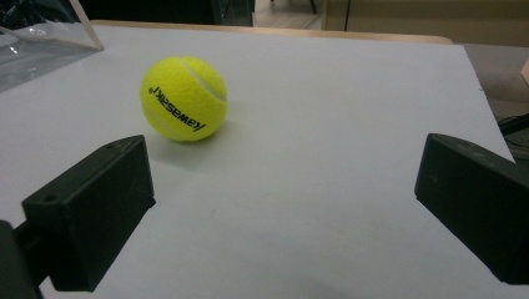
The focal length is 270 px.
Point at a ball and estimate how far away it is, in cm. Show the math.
Location: (184, 97)
Endpoints: (141, 99), (226, 99)
Span in pixels = 226 - 141 = 85 px
Real span ≈ 6.0 cm
Depth = focal length * real span / span in pixels = 270 * 6.0 / 85 = 19.1 cm
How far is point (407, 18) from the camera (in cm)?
131.0
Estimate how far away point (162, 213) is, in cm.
17.0
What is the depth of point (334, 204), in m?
0.165
